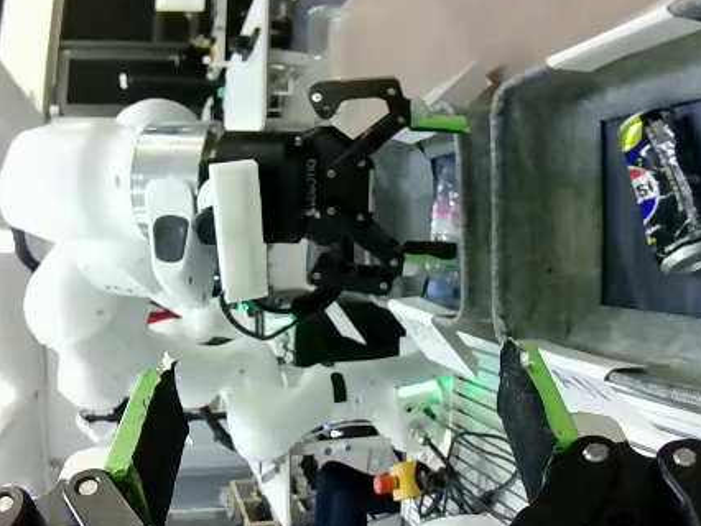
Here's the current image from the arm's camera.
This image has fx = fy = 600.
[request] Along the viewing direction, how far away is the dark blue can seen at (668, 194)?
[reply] 14.9 in
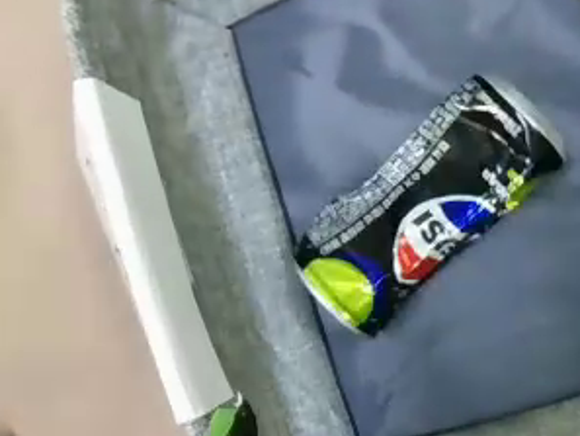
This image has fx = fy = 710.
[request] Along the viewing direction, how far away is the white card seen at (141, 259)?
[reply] 9.5 in
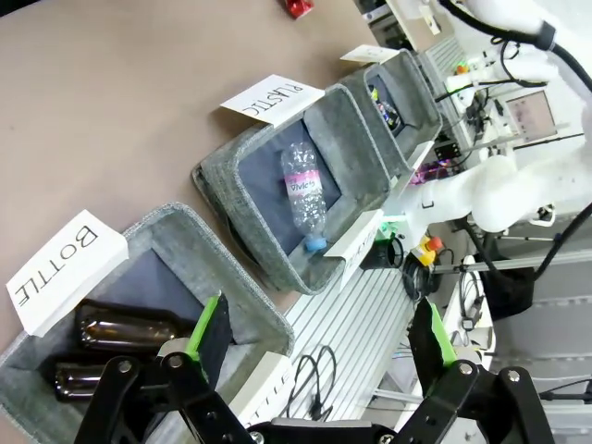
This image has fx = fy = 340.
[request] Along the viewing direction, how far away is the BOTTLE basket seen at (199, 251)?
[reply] 14.8 in
